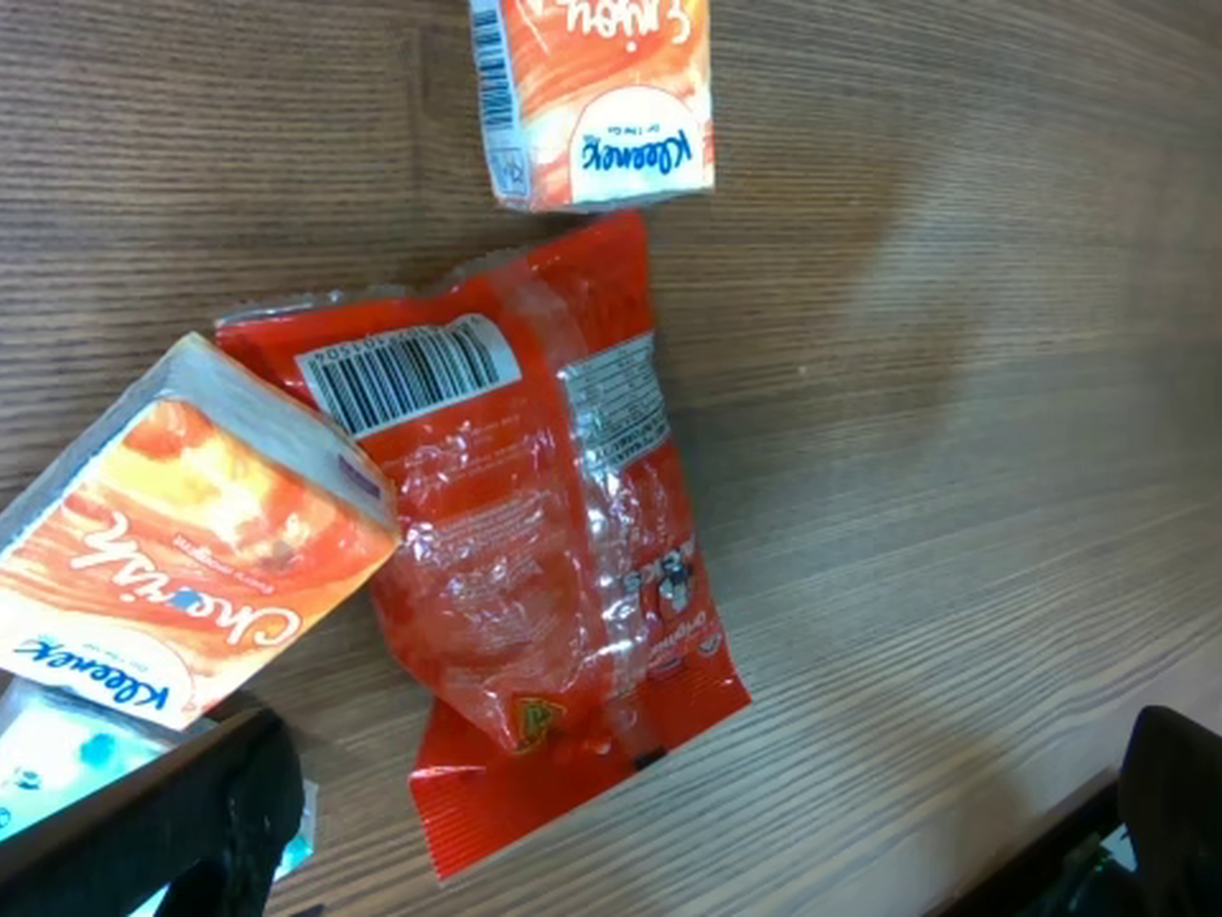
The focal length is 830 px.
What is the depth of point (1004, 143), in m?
0.330
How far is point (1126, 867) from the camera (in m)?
0.554
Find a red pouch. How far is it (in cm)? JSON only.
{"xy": [487, 380], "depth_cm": 19.0}
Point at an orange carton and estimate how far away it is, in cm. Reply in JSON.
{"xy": [197, 531], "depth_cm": 15.2}
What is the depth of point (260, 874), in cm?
8.8
